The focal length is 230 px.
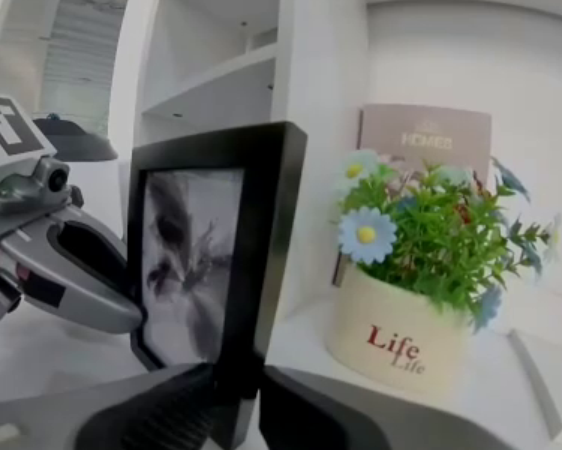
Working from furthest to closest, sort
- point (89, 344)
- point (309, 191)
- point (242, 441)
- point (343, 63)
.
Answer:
point (343, 63) → point (309, 191) → point (89, 344) → point (242, 441)

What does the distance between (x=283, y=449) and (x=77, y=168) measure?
79.5 centimetres

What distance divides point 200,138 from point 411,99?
14.81 inches

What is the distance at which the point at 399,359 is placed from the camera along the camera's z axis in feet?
0.49

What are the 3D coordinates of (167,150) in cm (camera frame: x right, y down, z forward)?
(-6.1, -4.3, 11.3)

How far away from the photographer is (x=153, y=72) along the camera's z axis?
1.006 feet

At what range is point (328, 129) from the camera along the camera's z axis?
24.5cm

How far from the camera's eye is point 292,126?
9.6 cm

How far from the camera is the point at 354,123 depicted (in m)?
0.31

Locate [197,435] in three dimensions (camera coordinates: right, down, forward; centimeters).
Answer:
(-3.6, 9.9, 7.5)

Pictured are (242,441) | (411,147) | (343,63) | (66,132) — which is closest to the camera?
(242,441)

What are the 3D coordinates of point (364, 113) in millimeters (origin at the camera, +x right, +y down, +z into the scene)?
(126, -164, 321)

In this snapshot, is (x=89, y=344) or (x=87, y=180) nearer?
(x=89, y=344)

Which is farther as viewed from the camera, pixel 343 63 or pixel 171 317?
pixel 343 63

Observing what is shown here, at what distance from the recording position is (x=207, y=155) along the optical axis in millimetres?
103

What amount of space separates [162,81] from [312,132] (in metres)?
0.30

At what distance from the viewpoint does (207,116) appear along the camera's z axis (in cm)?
33.7

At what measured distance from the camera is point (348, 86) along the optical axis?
0.28 m

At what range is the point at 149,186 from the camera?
0.12 meters

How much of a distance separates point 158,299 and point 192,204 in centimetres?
6.4

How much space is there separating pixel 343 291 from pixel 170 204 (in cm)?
16.0

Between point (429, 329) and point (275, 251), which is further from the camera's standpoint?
point (429, 329)

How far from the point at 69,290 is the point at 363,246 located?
0.592 ft
